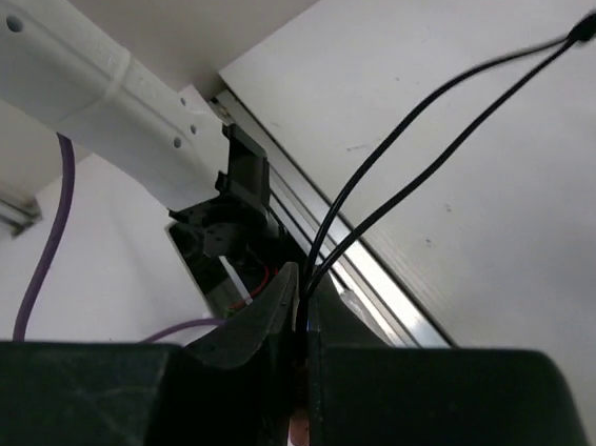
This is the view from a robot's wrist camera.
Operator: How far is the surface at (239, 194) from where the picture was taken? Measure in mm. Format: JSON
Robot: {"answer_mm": 312}
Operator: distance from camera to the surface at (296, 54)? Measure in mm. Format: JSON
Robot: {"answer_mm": 578}
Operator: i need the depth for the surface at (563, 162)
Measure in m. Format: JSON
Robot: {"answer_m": 0.386}
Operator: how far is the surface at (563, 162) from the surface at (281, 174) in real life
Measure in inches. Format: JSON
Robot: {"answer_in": 11.7}
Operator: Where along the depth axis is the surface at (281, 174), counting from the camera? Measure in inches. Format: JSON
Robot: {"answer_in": 19.4}
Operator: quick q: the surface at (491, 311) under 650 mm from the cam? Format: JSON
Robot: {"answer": true}
